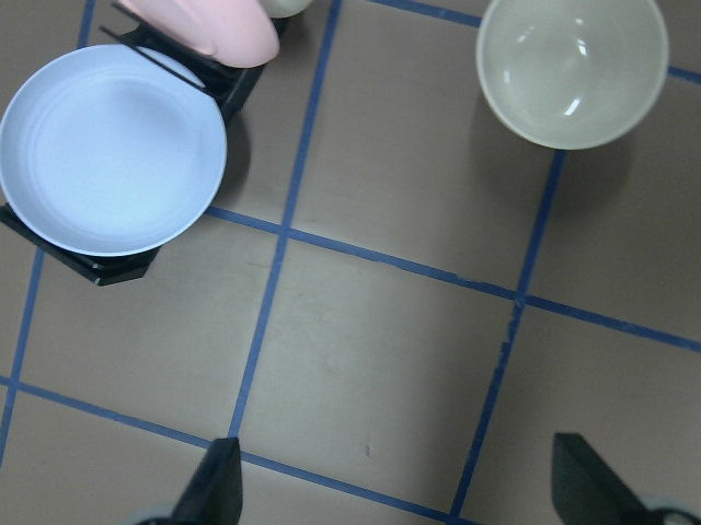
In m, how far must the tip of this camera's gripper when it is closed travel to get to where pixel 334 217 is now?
0.345

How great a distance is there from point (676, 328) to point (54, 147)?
60.4 cm

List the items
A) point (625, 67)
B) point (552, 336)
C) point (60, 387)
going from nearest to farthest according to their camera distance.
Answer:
1. point (625, 67)
2. point (552, 336)
3. point (60, 387)

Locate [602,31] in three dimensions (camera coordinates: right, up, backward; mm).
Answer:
(216, 201, -440)

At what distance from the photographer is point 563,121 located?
459 mm

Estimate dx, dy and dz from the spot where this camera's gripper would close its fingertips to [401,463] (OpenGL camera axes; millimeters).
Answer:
(35, -145, -351)

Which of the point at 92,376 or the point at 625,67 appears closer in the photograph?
the point at 625,67

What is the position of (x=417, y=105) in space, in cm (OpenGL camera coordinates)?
(5.8, 14.6, -47.2)

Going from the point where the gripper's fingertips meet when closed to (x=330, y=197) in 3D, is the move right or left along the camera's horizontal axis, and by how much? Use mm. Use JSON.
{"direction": "left", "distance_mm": 36}

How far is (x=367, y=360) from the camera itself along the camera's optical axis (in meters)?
0.502

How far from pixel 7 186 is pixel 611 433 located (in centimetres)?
60.1

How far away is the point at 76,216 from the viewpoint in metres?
0.462

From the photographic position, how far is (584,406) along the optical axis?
0.493m

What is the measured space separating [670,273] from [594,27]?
0.236 m

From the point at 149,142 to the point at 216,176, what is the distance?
83mm

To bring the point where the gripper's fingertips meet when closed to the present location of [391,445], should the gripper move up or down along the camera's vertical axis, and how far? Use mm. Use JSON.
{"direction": "down", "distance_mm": 127}

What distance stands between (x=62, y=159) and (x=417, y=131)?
32.9 cm

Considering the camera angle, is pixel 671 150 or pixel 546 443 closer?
pixel 671 150

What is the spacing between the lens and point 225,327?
1.665ft

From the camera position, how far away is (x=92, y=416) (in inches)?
20.78

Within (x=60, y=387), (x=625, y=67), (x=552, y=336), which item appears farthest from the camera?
(x=60, y=387)

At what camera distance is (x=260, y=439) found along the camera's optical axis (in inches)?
20.41

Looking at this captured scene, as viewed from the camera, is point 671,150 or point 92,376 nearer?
point 671,150

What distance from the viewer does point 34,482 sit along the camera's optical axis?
1.775ft

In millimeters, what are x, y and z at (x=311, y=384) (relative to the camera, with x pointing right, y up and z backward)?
(-44, -123, -508)

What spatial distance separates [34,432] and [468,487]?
1.499ft

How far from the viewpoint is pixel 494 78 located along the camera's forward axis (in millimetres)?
448
